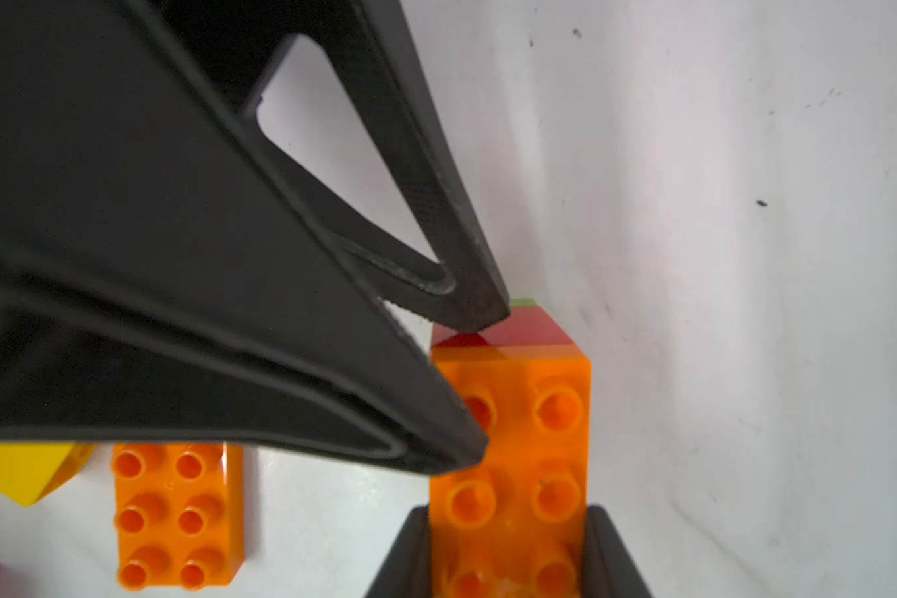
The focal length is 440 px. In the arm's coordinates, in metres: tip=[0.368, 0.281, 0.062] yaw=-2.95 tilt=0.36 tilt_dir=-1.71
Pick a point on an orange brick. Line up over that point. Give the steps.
Orange brick: at (178, 482)
Where the gripper would land: (507, 542)
Offset right in the image ≈ -0.091 m
Offset up in the image ≈ -0.007 m, ignoring height (the point only appears above the landing spot because of the viewpoint)
Image right, in the arm's axes = (cos(yaw), sin(yaw)) = (cos(-2.95), sin(-2.95)) = (-0.982, -0.190)
Image up, in the arm's axes = (-sin(yaw), cos(yaw)) = (0.190, -0.982)
Move = offset right × image right + offset up × image up = -0.091 × (-0.982, -0.190) + (-0.007) × (0.190, -0.982) = (0.088, 0.024) m
Goal = tip + move = (0.368, 0.281) + (0.088, 0.024) = (0.456, 0.305) m
Length of the move = √(0.088² + 0.024²) = 0.091 m
Lined up before the move (within 0.02 m)? 0.091 ≥ 0.02, so no
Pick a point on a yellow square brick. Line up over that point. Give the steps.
Yellow square brick: at (25, 469)
Where the gripper would land: (507, 542)
Offset right in the image ≈ -0.126 m
Offset up in the image ≈ 0.001 m
Image right, in the arm's axes = (cos(yaw), sin(yaw)) = (cos(-2.95), sin(-2.95)) = (-0.982, -0.190)
Image up, in the arm's axes = (-sin(yaw), cos(yaw)) = (0.190, -0.982)
Move = offset right × image right + offset up × image up = -0.126 × (-0.982, -0.190) + 0.001 × (0.190, -0.982) = (0.124, 0.023) m
Goal = tip + move = (0.368, 0.281) + (0.124, 0.023) = (0.492, 0.304) m
Length of the move = √(0.124² + 0.023²) = 0.126 m
Lined up before the move (within 0.02 m)? 0.126 ≥ 0.02, so no
